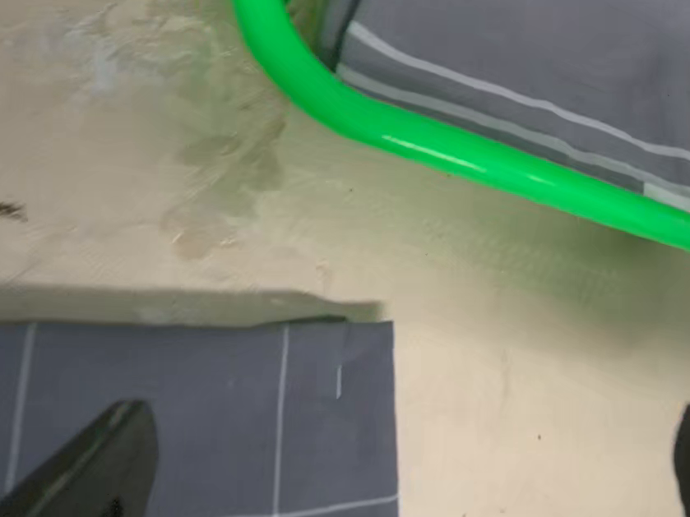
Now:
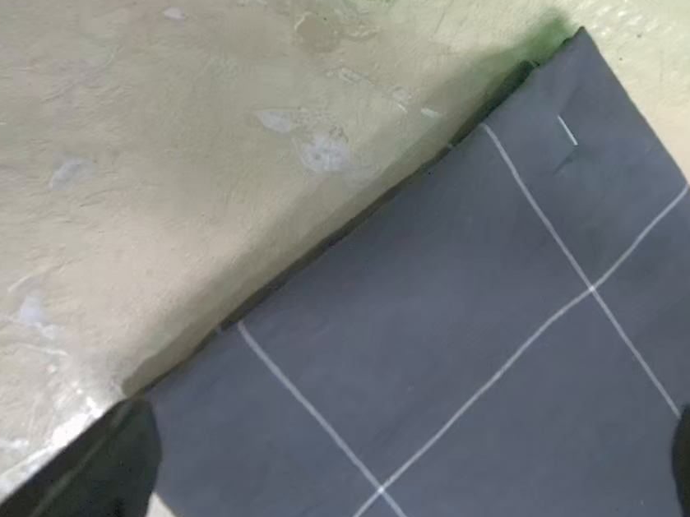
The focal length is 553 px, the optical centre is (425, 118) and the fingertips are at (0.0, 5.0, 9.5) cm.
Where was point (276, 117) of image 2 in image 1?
[153, 312]
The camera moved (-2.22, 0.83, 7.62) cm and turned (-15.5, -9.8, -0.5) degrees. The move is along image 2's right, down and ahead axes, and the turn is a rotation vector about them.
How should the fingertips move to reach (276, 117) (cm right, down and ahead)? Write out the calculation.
Match in image 1: (153, 312)
Lens distortion: small, but non-square pixels can throw off triangulation
Depth ~ 17.4 cm
Right of the camera = (x - centre x) * depth / focal length = (276 - 425) * 17.4 / 553 = -4.7 cm
Down from the camera = (y - centre y) * depth / focal length = (117 - 118) * 17.4 / 553 = 0.0 cm
From the fingertips = (right, down, depth) - fingertips = (-4.7, 0.0, 17.4) - (0.0, 5.0, 9.5) = (-4.7, -5.0, 7.9) cm
Would the fingertips close on that exact spot? no
